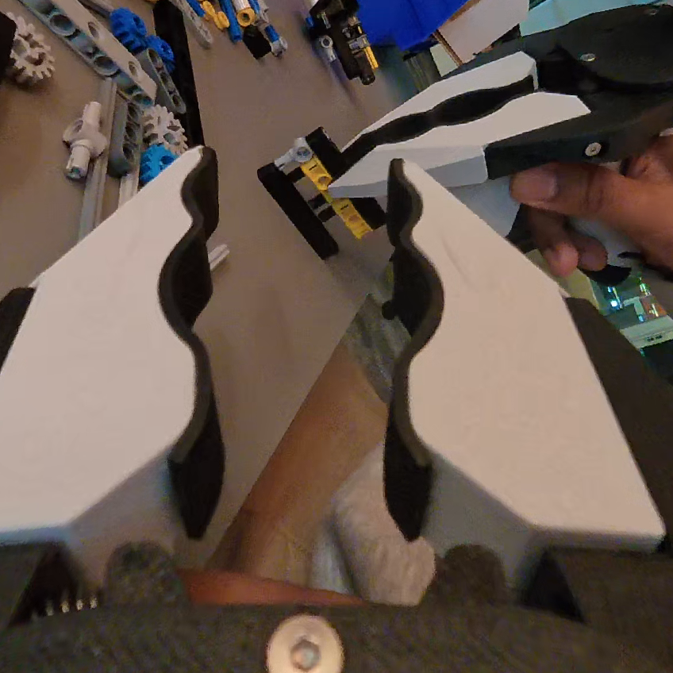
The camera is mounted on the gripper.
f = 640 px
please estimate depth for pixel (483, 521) 7.2 cm
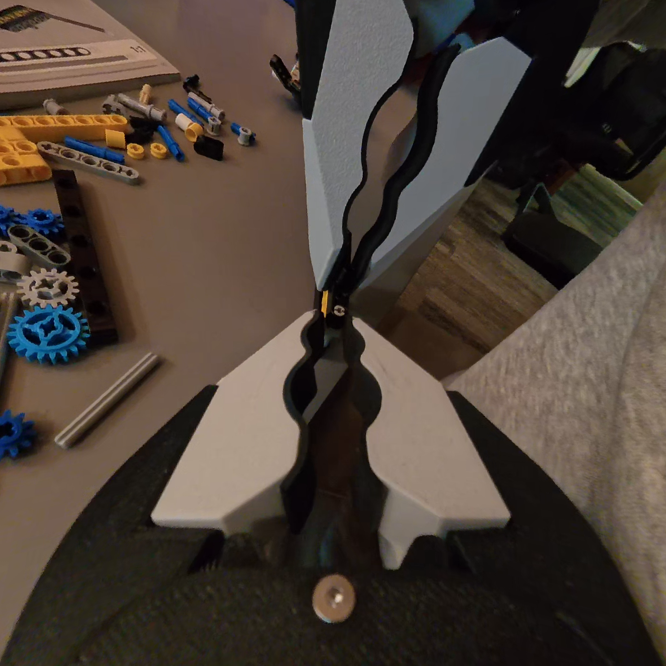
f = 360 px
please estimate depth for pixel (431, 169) 13.1 cm
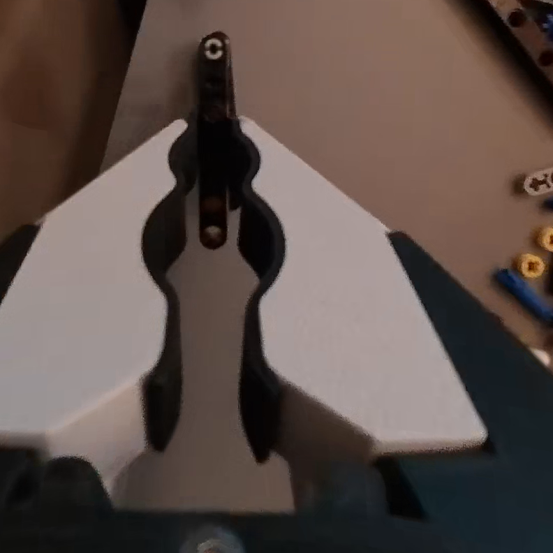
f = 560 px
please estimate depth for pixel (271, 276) 9.3 cm
